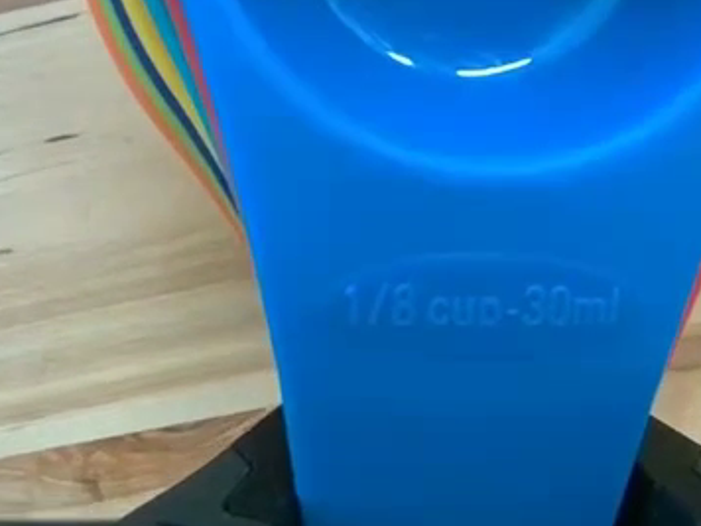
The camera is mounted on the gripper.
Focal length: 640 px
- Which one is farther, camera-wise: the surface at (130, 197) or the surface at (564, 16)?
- the surface at (130, 197)
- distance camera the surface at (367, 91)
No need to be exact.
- about 5 cm
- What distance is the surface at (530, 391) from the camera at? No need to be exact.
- about 6 cm
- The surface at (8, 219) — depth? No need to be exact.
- about 13 cm
